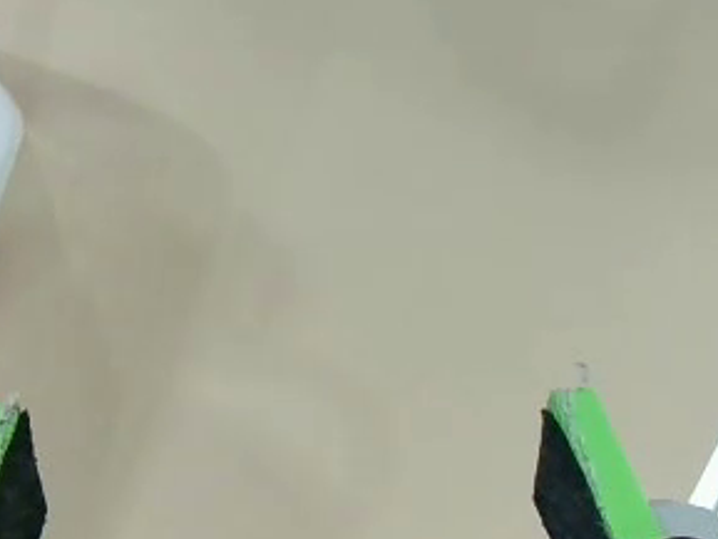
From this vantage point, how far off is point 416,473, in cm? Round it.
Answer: 40
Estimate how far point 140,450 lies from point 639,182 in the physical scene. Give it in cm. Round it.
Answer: 26
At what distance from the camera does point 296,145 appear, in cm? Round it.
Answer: 42
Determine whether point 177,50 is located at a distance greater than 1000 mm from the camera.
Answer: no
